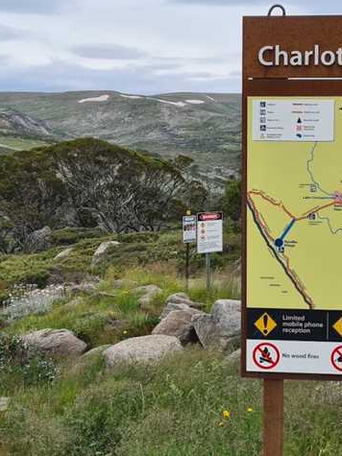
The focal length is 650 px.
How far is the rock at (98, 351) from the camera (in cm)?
735.5
